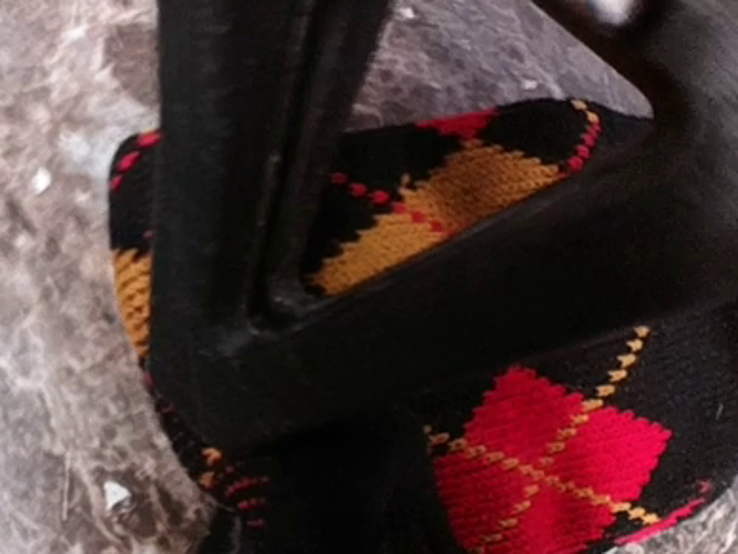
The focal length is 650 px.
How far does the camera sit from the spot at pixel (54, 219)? I'd estimate 8.8 cm.
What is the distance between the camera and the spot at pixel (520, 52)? Its depth is about 12.7 cm.
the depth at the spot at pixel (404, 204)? About 9.7 cm.
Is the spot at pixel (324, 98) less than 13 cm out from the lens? yes
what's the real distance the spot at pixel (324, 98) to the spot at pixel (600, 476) About 7.7 cm.
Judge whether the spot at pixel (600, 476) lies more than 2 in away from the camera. yes
